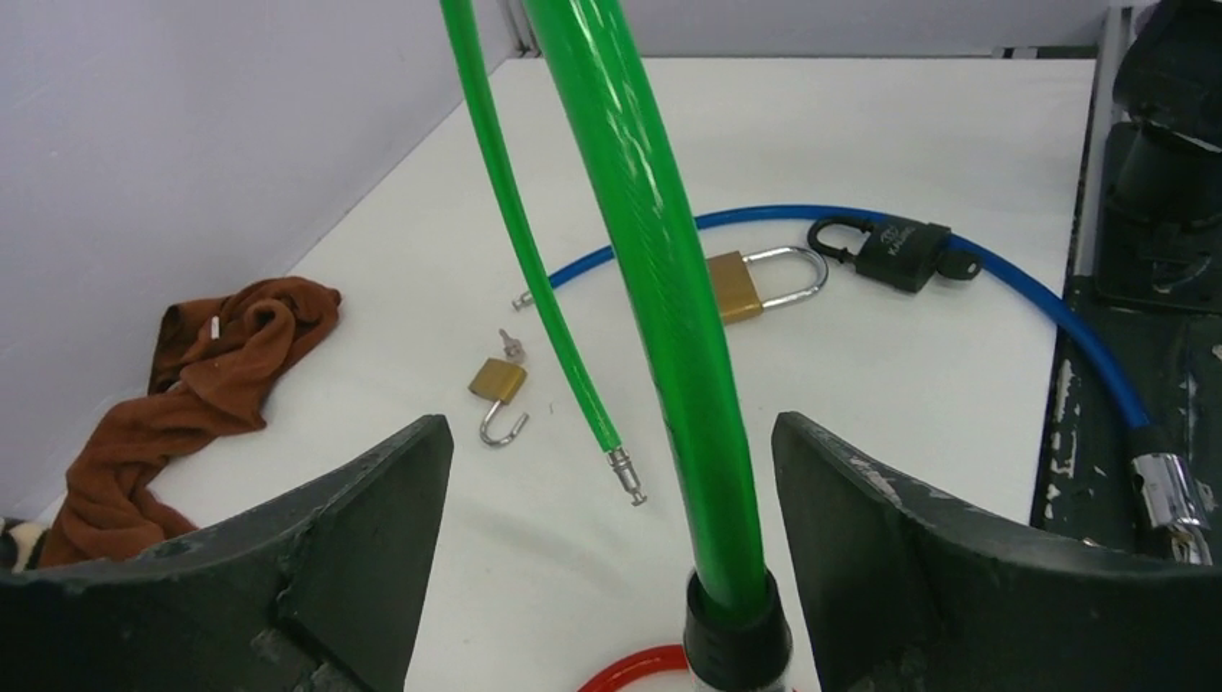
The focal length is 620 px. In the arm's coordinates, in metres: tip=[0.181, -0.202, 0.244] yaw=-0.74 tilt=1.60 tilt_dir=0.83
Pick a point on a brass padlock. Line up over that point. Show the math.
Brass padlock: at (735, 294)
Going straight down, the gripper lands at: (738, 672)
Gap right in the image ≈ 0.032 m
Gap up in the image ≈ 0.257 m
Image right, in the arm's axes = (cos(yaw), sin(yaw)) = (cos(-0.74), sin(-0.74)) = (0.738, -0.674)
Image up, in the arm's axes = (-sin(yaw), cos(yaw)) = (0.674, 0.738)
Move = gap right × image right + gap up × image up = 0.032 × (0.738, -0.674) + 0.257 × (0.674, 0.738) = (0.197, 0.168) m
Target = tip + move = (0.181, -0.202) + (0.197, 0.168) = (0.378, -0.034) m
Length of the move = √(0.197² + 0.168²) = 0.259 m
Lined up before the move (within 0.02 m)? 0.259 ≥ 0.02, so no
